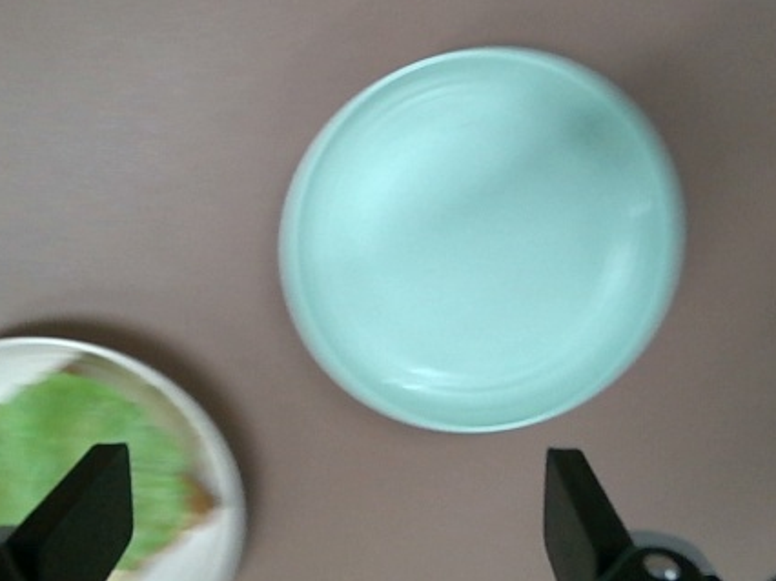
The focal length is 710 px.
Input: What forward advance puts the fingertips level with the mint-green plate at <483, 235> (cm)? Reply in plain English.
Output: The axial distance from the jaws to the mint-green plate at <483, 235> is 21.5 cm.
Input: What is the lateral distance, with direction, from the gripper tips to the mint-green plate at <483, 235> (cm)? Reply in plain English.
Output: The side offset from the fingertips to the mint-green plate at <483, 235> works out to 6.1 cm to the right.
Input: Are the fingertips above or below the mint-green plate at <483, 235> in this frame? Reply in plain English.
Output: The fingertips appear below the mint-green plate at <483, 235> in the frame.
